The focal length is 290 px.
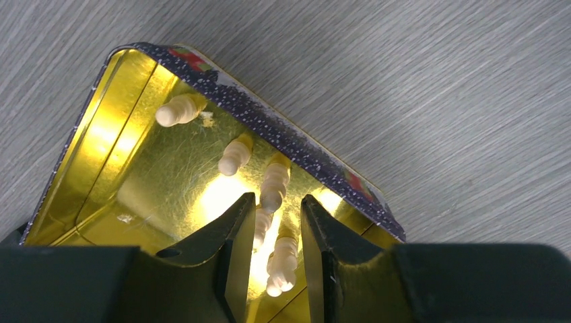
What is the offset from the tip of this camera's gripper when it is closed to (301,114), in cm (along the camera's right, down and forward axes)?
(1.5, -4.9, 2.8)

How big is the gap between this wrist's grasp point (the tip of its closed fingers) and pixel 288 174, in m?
0.036

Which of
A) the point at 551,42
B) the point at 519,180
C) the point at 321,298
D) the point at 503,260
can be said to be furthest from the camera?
the point at 519,180

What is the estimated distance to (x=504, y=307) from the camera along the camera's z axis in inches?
1.16

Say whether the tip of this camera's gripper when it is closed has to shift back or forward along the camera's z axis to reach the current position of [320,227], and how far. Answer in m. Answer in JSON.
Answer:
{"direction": "back", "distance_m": 0.053}

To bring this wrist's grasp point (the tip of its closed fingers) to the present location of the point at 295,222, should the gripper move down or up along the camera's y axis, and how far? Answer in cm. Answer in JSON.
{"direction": "down", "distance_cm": 2.2}

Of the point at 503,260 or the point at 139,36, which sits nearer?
the point at 503,260

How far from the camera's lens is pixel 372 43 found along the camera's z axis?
0.522ft

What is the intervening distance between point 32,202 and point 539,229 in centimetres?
36.1

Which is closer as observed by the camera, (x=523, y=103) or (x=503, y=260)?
(x=503, y=260)

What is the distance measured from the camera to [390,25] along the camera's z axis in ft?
0.509

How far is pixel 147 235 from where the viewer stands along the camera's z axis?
8.48 inches

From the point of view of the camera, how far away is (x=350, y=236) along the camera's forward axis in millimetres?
88

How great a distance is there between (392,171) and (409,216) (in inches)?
1.40

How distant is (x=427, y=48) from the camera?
0.157 metres

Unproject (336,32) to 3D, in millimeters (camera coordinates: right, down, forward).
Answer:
(30, -73, 159)

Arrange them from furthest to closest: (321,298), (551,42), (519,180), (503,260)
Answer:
(519,180)
(551,42)
(321,298)
(503,260)

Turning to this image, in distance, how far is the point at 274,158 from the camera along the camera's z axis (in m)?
0.185

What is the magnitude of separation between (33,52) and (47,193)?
0.095 m

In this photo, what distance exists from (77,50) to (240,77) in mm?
102

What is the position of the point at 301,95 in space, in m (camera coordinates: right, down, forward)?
(0.011, -0.041, 0.173)

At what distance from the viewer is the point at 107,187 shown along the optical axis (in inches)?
8.04

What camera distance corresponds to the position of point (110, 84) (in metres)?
0.137

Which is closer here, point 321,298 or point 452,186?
point 321,298

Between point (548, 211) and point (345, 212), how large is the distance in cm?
12.8

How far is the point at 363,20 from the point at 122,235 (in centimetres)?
22.0

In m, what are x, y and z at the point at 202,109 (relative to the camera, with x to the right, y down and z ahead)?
(-0.049, -0.034, 0.178)
